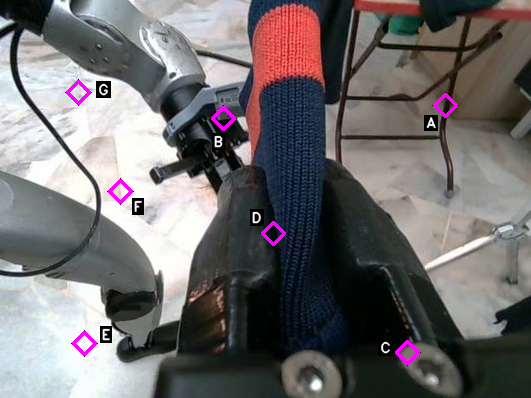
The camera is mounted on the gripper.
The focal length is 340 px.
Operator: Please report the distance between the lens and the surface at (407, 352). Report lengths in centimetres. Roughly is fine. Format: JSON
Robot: {"estimate_cm": 6}
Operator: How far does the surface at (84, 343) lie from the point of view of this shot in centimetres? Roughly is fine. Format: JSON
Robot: {"estimate_cm": 80}
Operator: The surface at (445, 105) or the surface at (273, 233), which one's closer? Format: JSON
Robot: {"estimate": "surface at (273, 233)"}
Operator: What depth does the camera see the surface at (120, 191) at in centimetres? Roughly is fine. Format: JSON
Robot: {"estimate_cm": 103}
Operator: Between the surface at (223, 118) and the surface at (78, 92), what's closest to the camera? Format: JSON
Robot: {"estimate": "surface at (223, 118)"}
